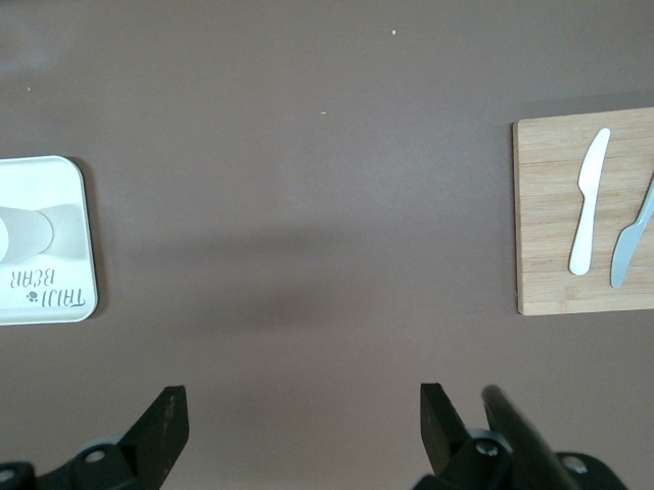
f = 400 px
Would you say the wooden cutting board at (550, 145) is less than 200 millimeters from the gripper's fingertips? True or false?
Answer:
False
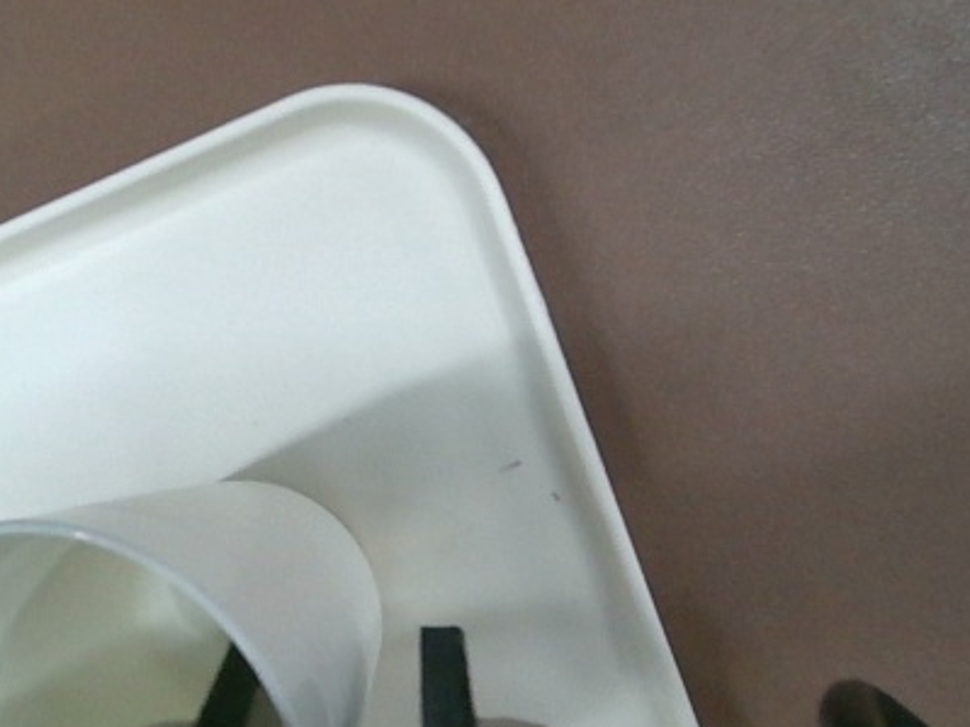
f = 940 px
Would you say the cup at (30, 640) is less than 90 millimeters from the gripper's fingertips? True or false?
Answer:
True
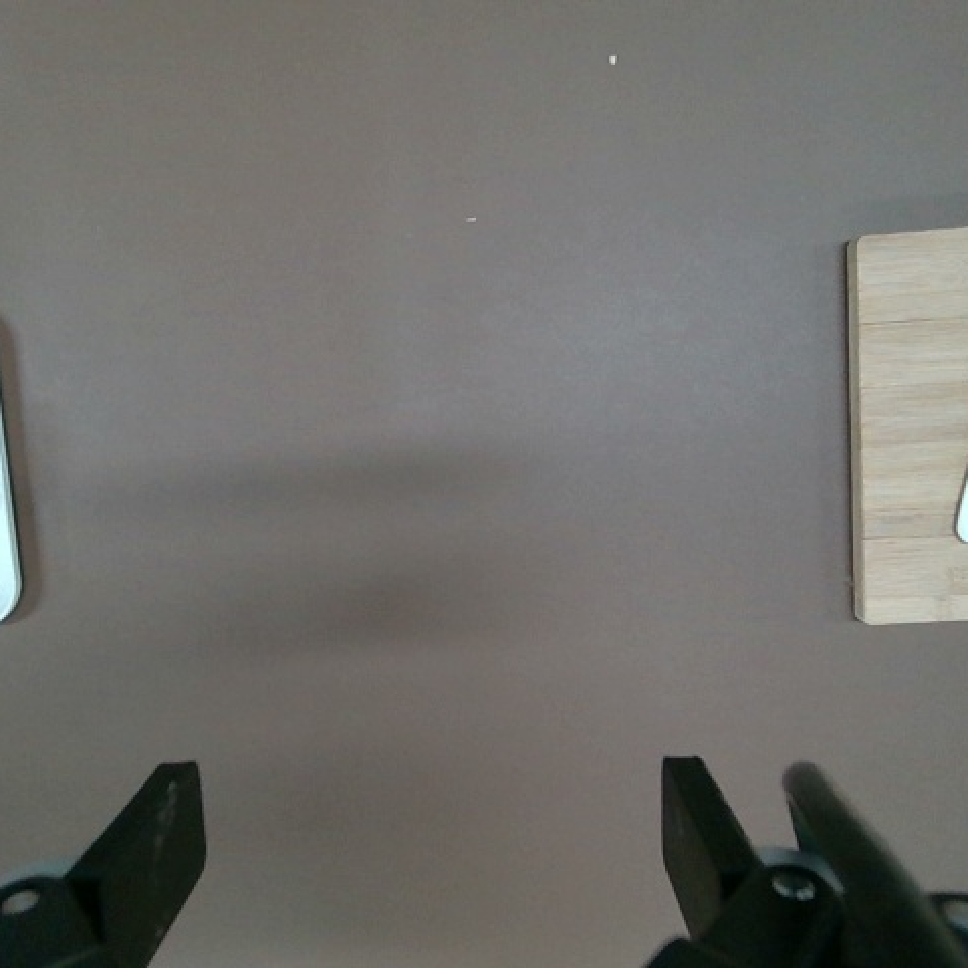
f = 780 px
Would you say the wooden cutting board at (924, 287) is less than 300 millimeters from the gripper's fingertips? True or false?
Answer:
False
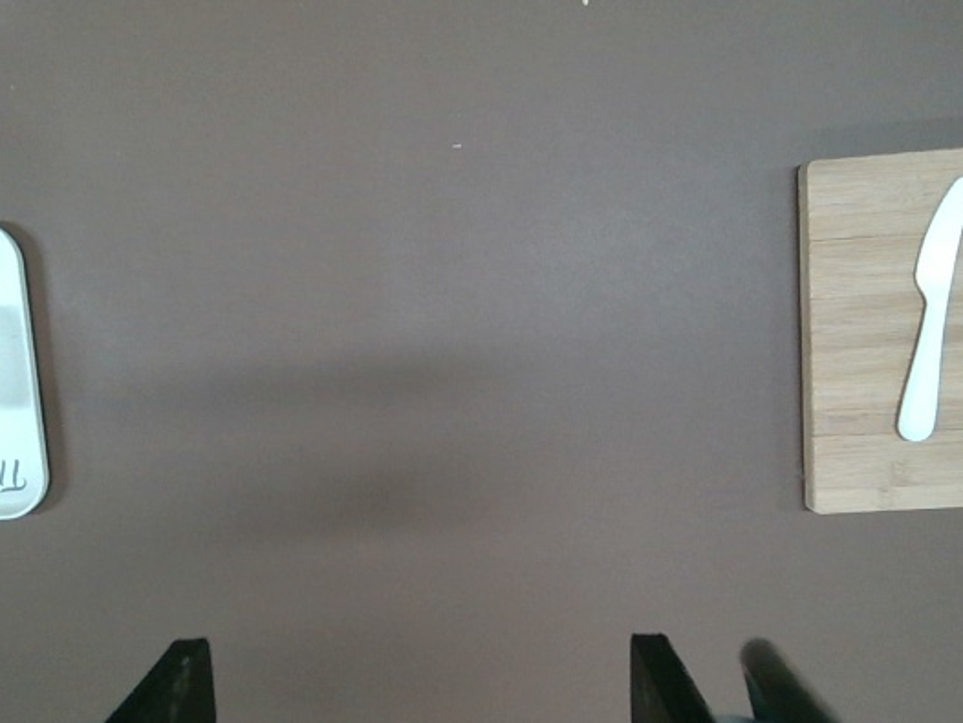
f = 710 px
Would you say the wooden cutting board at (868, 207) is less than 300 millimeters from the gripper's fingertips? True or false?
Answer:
False
